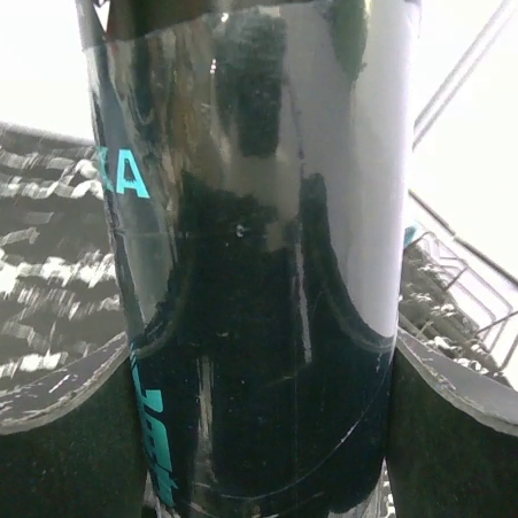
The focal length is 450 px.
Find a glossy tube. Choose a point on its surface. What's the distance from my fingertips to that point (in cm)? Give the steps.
Where the fingertips would meet: pixel (269, 329), depth ≈ 14.9 cm
Glossy tube: pixel (253, 118), depth ≈ 7.7 cm
Ahead = object depth − fingertip depth = 7.7 − 14.9 = -7.2 cm
Right of the fingertips ≈ -0.2 cm
Down from the fingertips ≈ -4.5 cm
Straight-line distance = √(ahead² + right² + down²) = √((-7.2)² + (-0.2)² + (-4.5)²) = 8.5 cm
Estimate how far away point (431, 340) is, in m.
0.655
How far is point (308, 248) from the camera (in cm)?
8.2
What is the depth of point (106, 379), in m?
0.095
